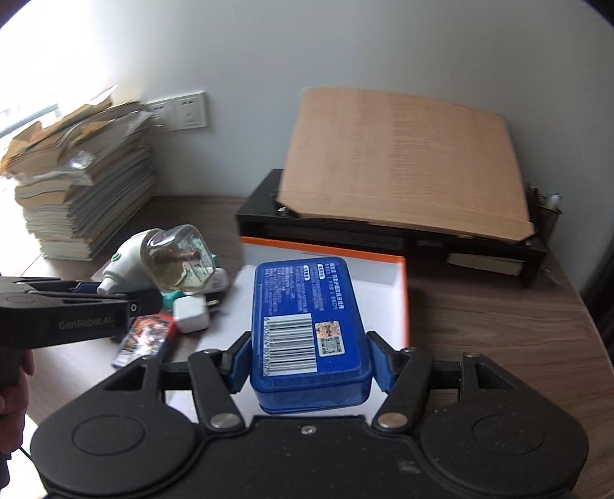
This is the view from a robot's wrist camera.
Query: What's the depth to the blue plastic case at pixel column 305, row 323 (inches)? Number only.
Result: 5.1
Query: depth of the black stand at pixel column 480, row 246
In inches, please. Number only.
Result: 13.6
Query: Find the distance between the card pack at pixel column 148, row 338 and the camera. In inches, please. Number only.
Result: 11.6
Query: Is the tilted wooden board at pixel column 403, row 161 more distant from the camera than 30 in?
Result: No.
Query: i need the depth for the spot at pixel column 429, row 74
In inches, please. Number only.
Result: 15.5
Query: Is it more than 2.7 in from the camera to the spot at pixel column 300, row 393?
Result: Yes.
